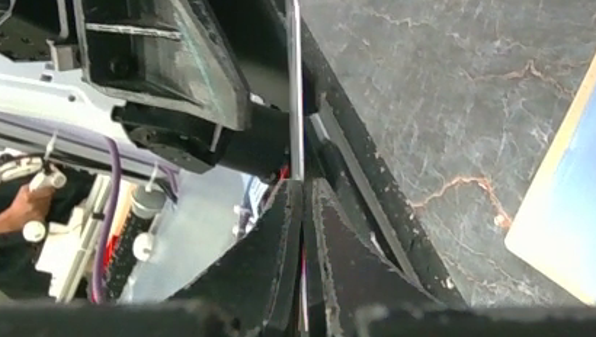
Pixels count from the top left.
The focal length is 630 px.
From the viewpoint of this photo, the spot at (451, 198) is 14 inches away.
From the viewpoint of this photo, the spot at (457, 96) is 15 inches away.
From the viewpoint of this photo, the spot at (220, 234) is 27 inches away.
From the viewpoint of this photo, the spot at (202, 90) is 7 inches away.
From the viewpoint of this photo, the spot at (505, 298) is 12 inches away.
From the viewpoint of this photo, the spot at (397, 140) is 17 inches away.
